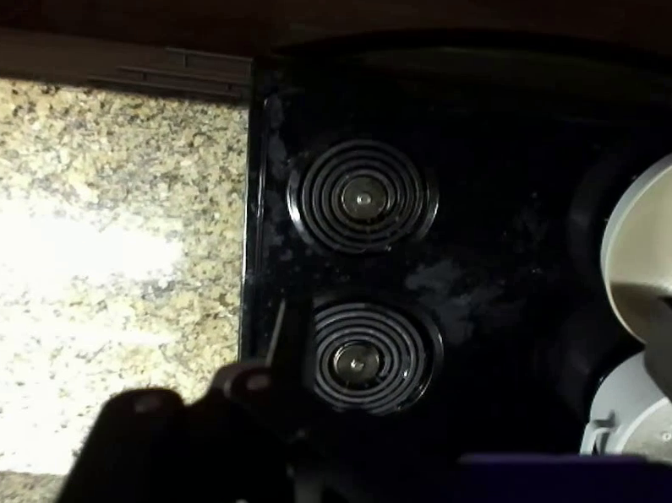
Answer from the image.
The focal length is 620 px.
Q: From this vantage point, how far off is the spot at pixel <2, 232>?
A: 746mm
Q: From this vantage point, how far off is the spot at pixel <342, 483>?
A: 87mm
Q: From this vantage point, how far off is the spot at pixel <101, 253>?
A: 752mm
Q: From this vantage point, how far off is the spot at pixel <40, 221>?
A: 739mm
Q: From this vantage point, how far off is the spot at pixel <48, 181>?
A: 720mm
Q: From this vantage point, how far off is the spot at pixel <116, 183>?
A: 719mm
